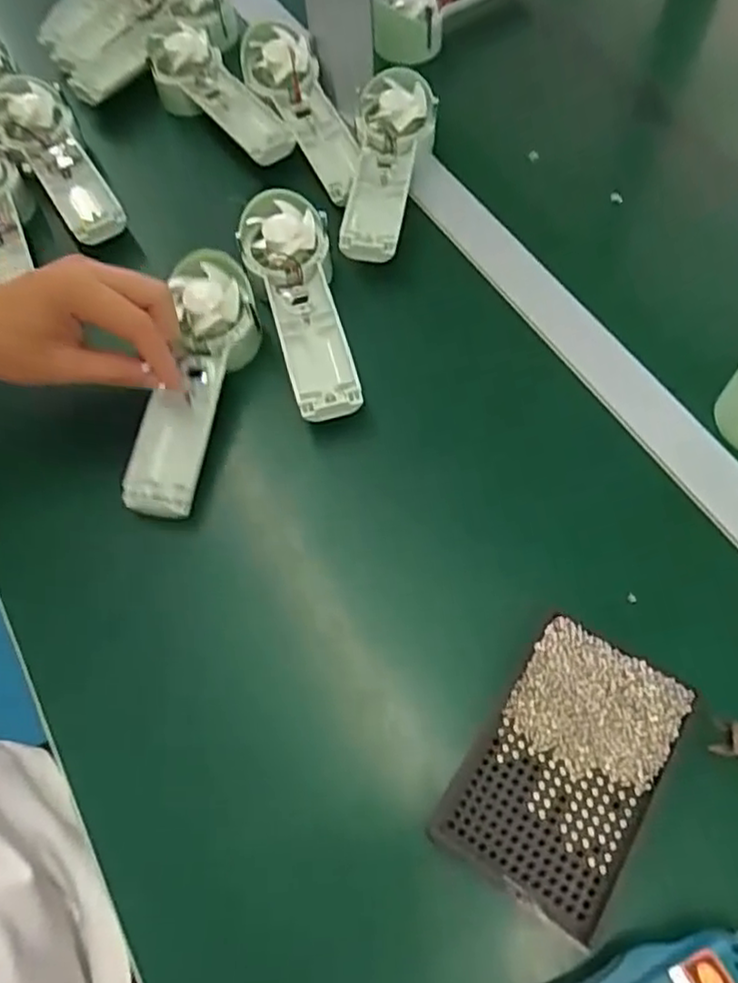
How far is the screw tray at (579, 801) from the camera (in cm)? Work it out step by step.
Edges: (644, 659), (508, 889)
True size ≈ 13.5 cm
Size in the image = sqrt((644 - 508)^2 + (889 - 659)^2) = 267 px
Focal length ≈ 670 px
Depth = focal length * true size / size in the image = 670 * 13.5 / 267 = 33.9 cm
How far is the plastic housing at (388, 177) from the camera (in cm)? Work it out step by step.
Edges: (405, 67), (375, 264)
True size ≈ 15.7 cm
Size in the image = sqrt((405 - 375)^2 + (264 - 67)^2) = 199 px
Depth = focal length * true size / size in the image = 670 * 15.7 / 199 = 52.9 cm
